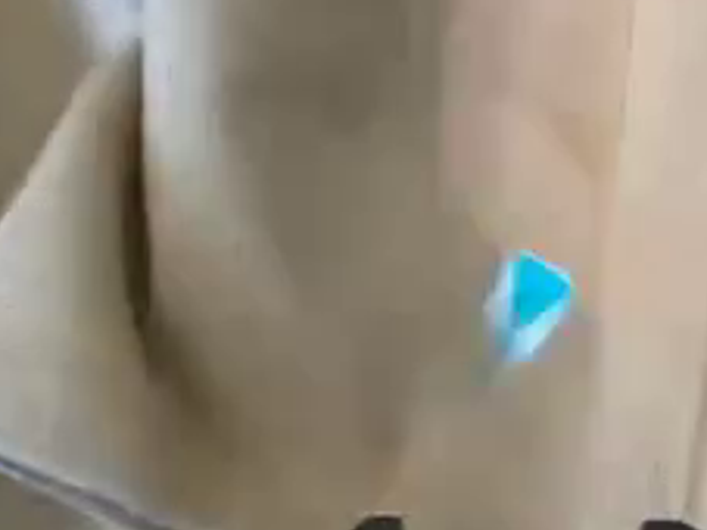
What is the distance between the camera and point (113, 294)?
0.187 metres

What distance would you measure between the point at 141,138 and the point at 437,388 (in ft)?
0.248

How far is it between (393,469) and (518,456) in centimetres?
2.9

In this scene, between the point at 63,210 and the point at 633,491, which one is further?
the point at 633,491

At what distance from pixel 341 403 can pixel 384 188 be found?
4.4cm

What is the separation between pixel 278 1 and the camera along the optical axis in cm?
20.3

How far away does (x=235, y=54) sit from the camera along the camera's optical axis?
19.8 centimetres

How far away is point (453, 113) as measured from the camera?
8.48 inches

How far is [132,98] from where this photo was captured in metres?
0.192

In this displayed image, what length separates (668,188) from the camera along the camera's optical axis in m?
0.235

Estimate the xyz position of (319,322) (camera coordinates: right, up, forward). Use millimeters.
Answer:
(-6, -12, 200)

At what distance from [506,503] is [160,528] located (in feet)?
0.240

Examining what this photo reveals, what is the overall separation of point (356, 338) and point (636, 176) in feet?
0.260

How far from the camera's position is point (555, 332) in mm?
220

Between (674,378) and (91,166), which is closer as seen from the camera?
(91,166)

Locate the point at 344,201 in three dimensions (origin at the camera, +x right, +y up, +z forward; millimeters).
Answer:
(-1, 12, 204)

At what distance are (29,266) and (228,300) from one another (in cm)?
3.6

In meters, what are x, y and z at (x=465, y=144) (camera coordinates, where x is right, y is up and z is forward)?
(0.024, 0.025, 0.216)

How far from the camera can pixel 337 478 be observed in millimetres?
198

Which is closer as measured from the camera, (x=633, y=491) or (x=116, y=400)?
(x=116, y=400)

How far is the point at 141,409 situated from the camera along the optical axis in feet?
0.608
